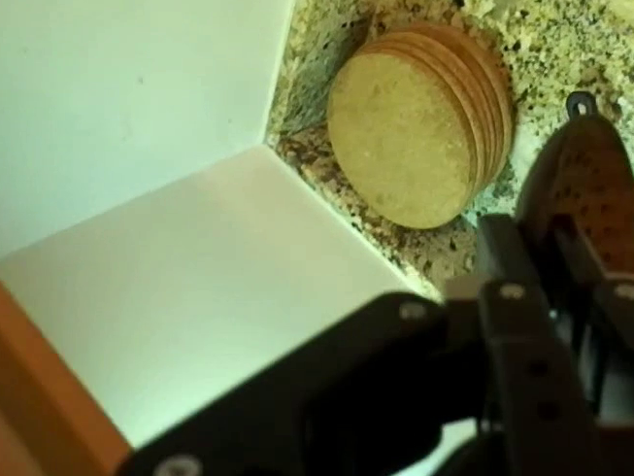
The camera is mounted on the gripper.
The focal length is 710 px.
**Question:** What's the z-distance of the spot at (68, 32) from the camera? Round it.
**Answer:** 52cm

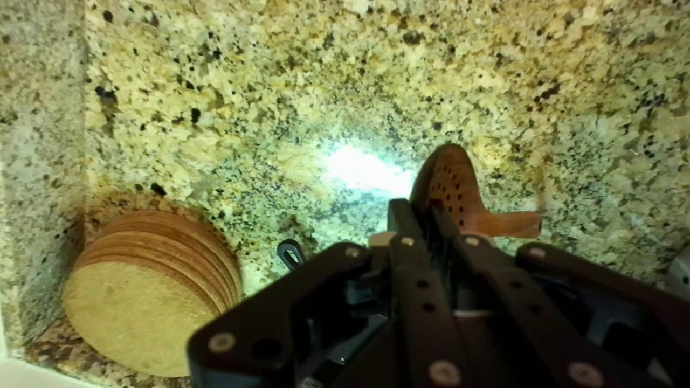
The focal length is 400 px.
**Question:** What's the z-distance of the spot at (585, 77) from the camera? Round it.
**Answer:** 33cm

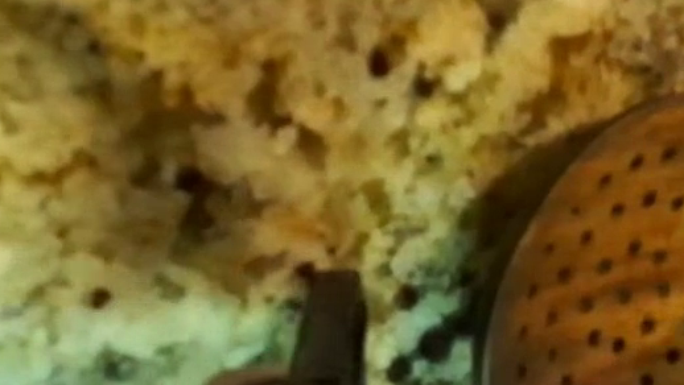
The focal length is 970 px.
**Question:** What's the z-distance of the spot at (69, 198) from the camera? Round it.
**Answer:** 14cm

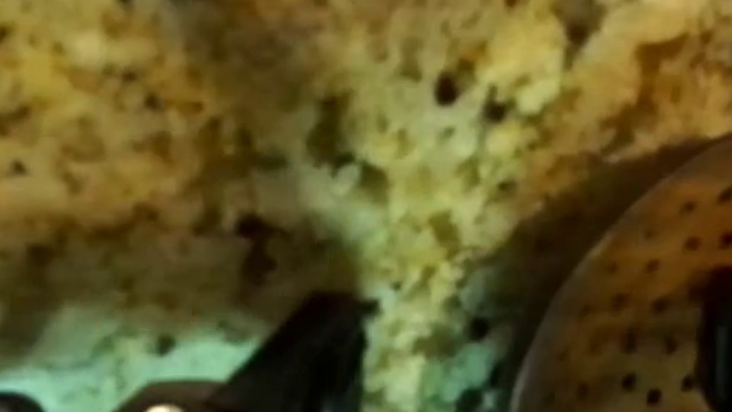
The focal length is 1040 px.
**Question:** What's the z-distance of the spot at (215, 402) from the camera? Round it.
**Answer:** 11cm

